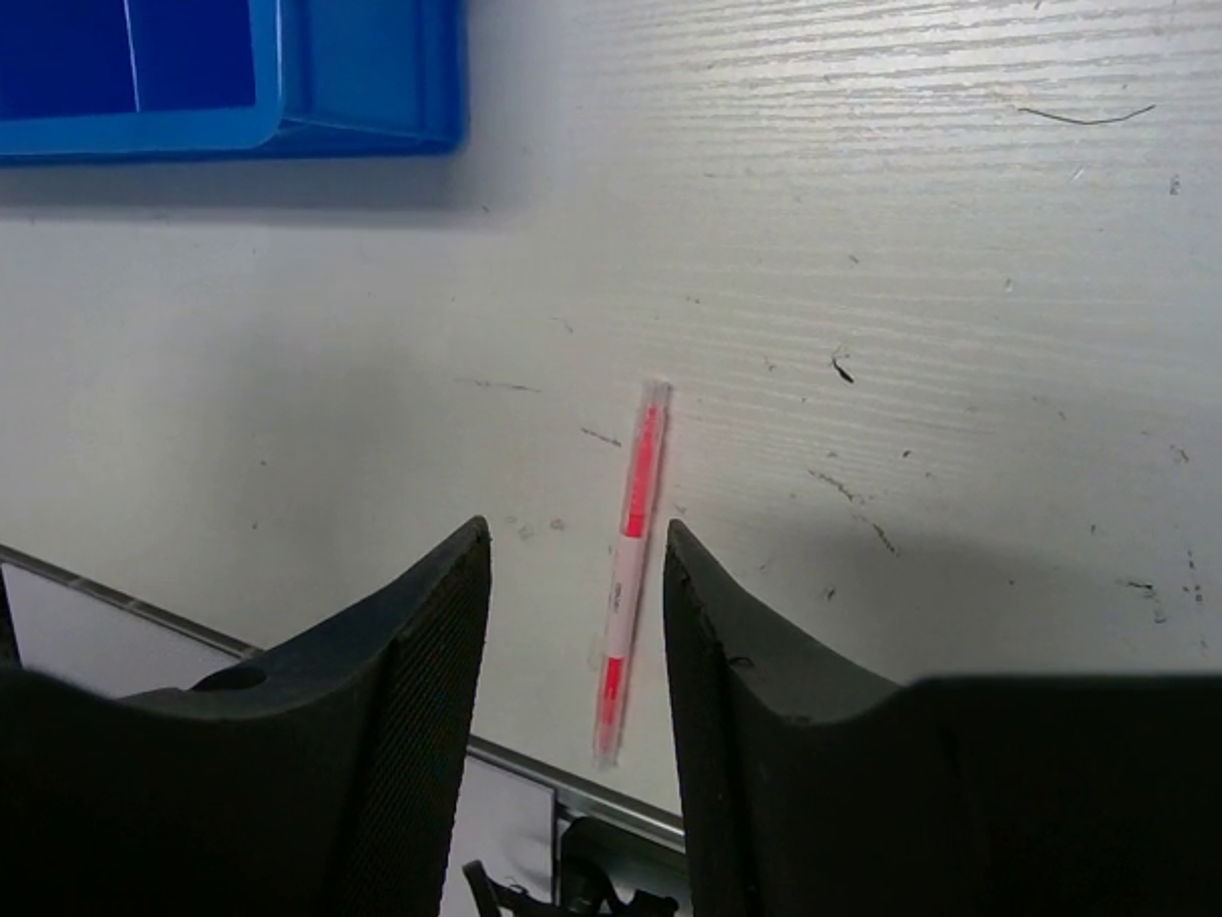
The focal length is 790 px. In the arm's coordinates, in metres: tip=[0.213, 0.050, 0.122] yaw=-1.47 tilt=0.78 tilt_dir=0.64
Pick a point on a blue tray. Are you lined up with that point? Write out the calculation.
Blue tray: pixel (107, 57)
Going straight down, the gripper lands at: (756, 424)
Offset right in the image ≈ -0.271 m
Offset up in the image ≈ 0.129 m
Image right, in the arm's axes = (cos(yaw), sin(yaw)) = (cos(-1.47), sin(-1.47)) = (0.101, -0.995)
Image up, in the arm's axes = (-sin(yaw), cos(yaw)) = (0.995, 0.101)
Move = offset right × image right + offset up × image up = -0.271 × (0.101, -0.995) + 0.129 × (0.995, 0.101) = (0.101, 0.283) m
Goal = tip + move = (0.213, 0.050) + (0.101, 0.283) = (0.314, 0.333) m
Length of the move = √(0.101² + 0.283²) = 0.300 m
Lined up (within 0.02 m)? 0.300 ≥ 0.02, so no
